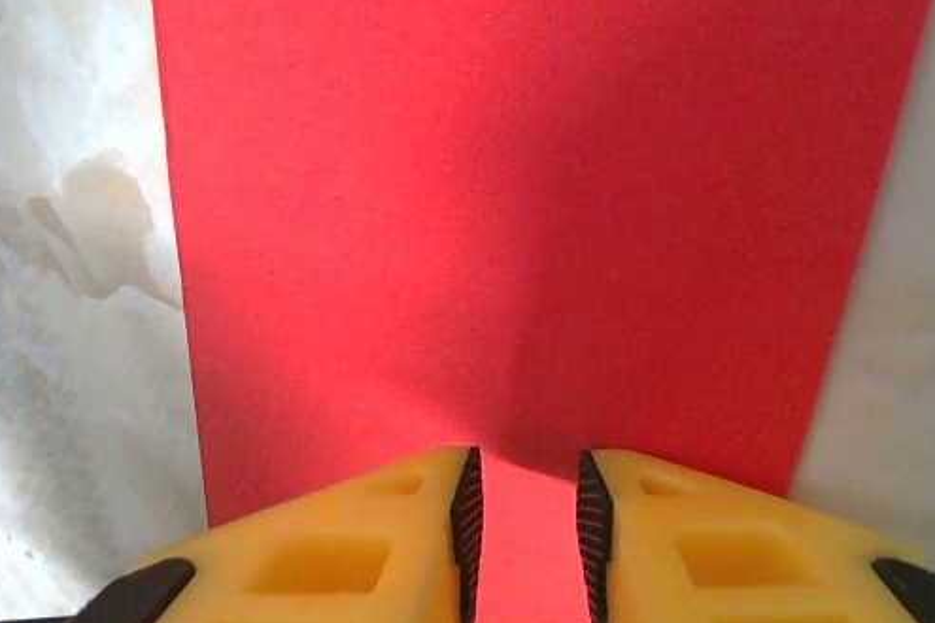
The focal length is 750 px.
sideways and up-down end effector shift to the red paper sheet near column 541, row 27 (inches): 0.0 to the right; 2.2 up
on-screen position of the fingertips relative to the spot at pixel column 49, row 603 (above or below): above
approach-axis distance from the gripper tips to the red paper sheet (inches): 0.4
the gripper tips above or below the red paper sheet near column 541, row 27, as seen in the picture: below
